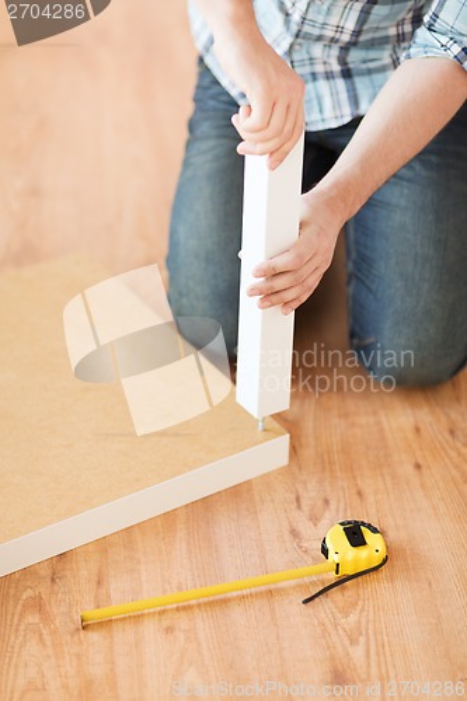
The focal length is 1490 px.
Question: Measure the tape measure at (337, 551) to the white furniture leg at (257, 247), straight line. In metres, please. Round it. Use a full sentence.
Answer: The segment joining the tape measure at (337, 551) and the white furniture leg at (257, 247) has a length of 0.4 metres.

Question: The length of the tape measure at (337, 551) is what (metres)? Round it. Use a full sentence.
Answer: Physically, the tape measure at (337, 551) is about 0.4 metres in length.

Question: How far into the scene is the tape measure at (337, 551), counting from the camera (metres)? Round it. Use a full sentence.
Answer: Looking through the camera, the tape measure at (337, 551) is about 1.7 metres away.

